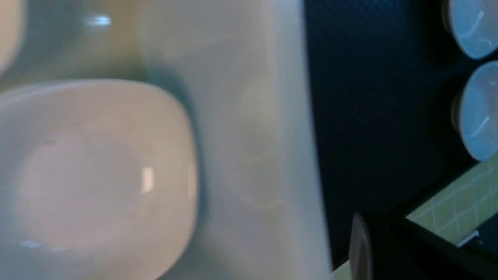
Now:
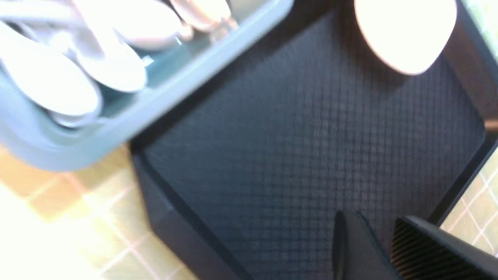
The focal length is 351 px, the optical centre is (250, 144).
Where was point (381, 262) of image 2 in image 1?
on the gripper
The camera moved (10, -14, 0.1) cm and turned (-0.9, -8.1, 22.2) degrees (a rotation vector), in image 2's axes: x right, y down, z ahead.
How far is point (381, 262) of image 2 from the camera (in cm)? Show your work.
Same point in image 1: it moves with the camera, so can't triangulate
Depth ≈ 8.6 cm
